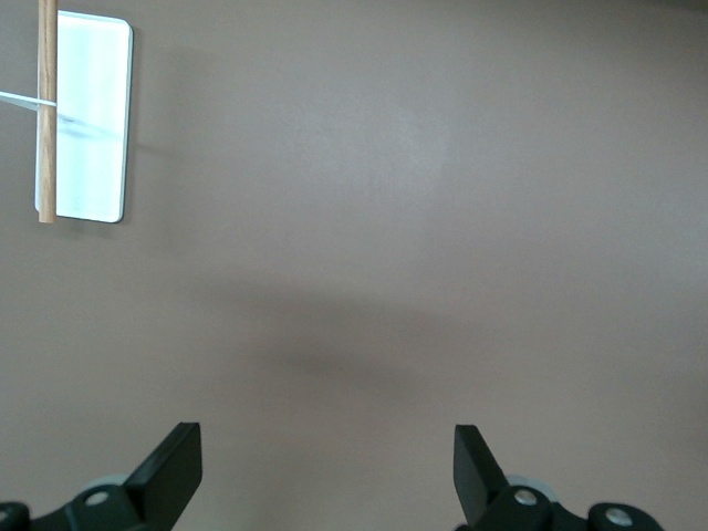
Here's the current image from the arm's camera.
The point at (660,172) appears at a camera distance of 51.6 centimetres.
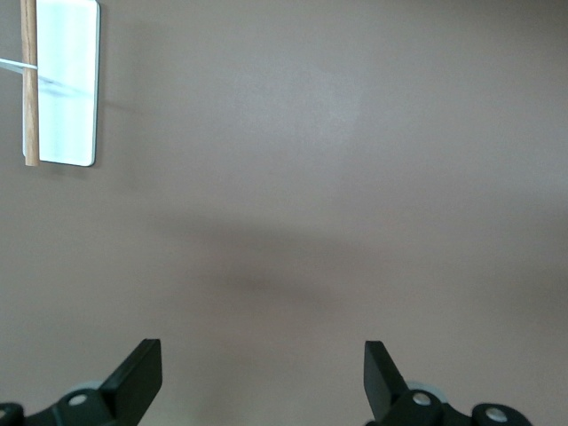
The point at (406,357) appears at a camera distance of 57.5 centimetres.
